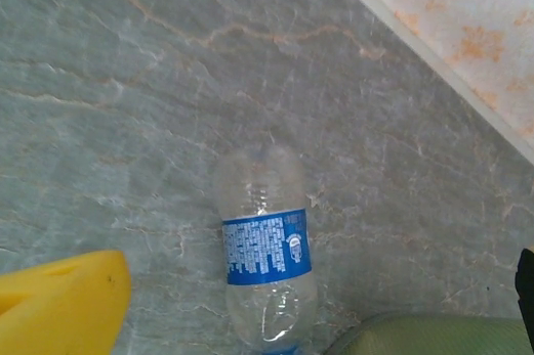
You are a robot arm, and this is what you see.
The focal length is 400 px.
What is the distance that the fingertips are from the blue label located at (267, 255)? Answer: The gap is 168 mm.
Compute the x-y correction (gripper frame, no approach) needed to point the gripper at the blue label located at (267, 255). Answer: It's 33 mm left and 113 mm down in the gripper's frame.
